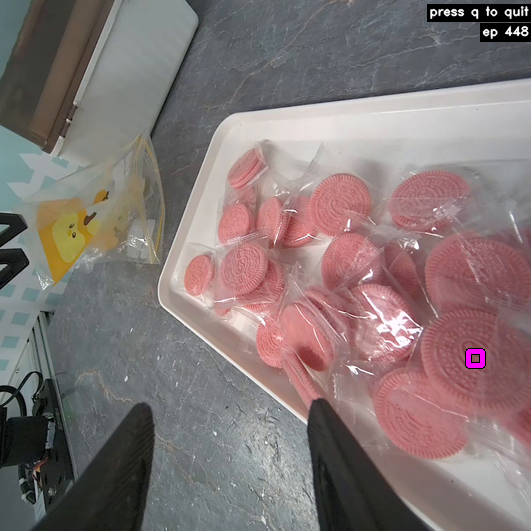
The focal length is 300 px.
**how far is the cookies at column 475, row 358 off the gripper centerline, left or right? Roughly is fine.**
114 millimeters to the right to line up with the cookies at column 475, row 358.

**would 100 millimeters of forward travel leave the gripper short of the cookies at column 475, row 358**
No.

